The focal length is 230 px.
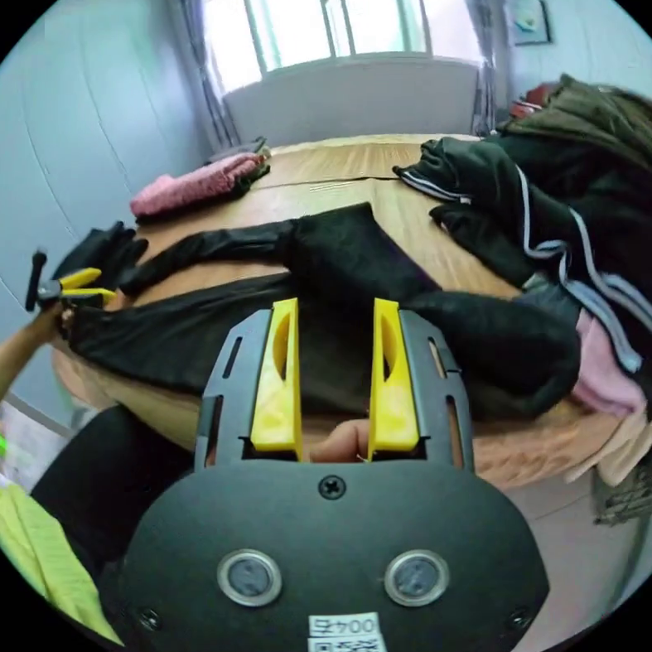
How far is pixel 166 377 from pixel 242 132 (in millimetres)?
2408

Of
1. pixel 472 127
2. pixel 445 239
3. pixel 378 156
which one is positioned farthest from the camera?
pixel 472 127

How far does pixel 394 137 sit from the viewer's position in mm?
1028

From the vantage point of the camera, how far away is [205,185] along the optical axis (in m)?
0.672

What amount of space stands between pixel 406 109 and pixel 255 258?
1968mm

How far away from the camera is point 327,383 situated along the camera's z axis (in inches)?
9.92

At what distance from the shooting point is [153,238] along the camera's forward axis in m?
0.695

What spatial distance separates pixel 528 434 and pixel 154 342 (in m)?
0.563

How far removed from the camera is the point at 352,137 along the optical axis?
3.751 ft

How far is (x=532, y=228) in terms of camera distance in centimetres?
28.4

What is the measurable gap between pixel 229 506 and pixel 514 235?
52.5 centimetres

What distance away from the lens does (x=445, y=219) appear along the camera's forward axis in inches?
16.26

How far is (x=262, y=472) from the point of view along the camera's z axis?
0.158 ft

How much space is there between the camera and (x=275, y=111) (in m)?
1.485

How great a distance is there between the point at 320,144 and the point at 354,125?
0.773 metres

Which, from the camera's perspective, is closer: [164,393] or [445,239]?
[164,393]

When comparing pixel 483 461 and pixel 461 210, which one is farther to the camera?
pixel 461 210

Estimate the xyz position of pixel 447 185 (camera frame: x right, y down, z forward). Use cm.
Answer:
(31.0, -35.9, 47.6)

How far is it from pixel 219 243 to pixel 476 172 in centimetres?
62.3

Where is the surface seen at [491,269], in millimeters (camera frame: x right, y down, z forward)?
(294, -98, 340)

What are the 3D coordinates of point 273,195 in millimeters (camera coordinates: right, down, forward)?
(-174, -417, 670)

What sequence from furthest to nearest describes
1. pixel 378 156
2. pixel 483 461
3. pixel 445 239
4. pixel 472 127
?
pixel 472 127
pixel 378 156
pixel 445 239
pixel 483 461

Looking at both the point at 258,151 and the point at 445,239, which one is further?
the point at 258,151
